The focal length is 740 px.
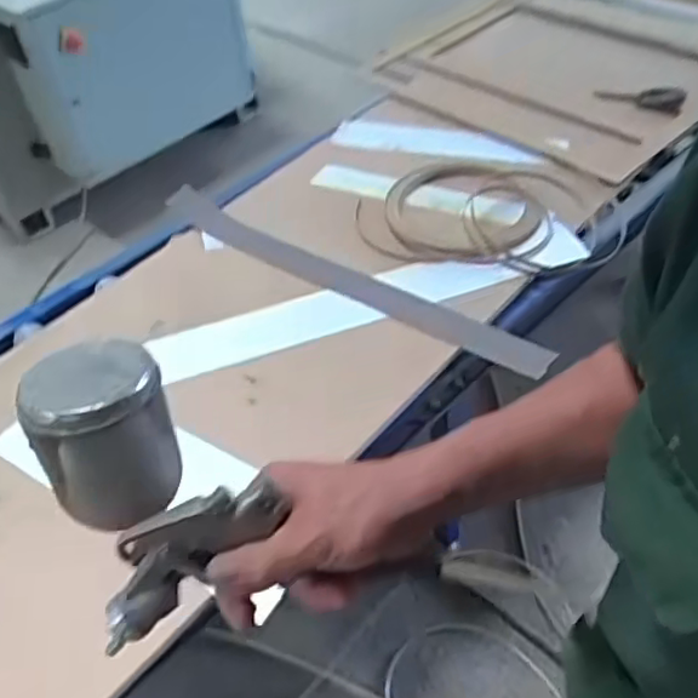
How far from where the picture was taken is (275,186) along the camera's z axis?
4.848 feet

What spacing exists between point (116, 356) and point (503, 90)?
1576 mm

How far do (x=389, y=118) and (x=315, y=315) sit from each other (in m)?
0.629

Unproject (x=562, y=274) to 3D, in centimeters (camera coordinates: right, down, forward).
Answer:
(37.3, -13.0, 129.2)

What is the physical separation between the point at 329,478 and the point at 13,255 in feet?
8.158

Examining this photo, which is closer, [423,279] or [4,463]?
[4,463]

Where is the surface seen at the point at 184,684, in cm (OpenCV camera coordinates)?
(-29.4, 60.1, 132.7)

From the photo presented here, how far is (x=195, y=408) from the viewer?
111.0cm

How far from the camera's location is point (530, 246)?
1.307 meters

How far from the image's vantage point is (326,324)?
51.17 inches

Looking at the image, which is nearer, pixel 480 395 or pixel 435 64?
pixel 480 395

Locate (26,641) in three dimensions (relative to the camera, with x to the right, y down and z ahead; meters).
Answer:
(-0.409, 0.370, 0.937)

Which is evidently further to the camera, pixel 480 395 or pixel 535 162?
pixel 535 162

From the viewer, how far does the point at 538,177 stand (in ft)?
4.740

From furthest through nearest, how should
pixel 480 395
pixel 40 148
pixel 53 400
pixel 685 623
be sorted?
pixel 40 148 → pixel 480 395 → pixel 53 400 → pixel 685 623

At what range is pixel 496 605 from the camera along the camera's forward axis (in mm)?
1438

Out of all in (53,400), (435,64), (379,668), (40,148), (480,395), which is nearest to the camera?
(53,400)

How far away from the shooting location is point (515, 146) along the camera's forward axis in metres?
1.581

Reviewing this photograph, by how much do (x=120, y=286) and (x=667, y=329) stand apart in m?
1.180

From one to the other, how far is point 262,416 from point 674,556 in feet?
2.859

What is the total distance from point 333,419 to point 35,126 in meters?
1.683

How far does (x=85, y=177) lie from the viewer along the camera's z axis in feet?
8.284

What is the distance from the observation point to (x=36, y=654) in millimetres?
932
